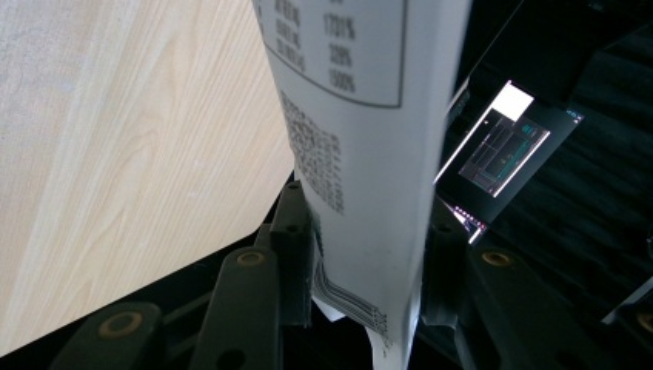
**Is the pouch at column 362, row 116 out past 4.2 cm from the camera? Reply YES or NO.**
YES.

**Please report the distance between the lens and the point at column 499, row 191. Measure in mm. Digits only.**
1472

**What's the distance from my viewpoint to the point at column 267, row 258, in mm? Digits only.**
71

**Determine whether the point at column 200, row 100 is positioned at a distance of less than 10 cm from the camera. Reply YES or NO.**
NO.

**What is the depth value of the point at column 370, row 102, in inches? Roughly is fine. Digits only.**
2

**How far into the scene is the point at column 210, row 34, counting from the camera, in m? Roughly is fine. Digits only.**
0.26

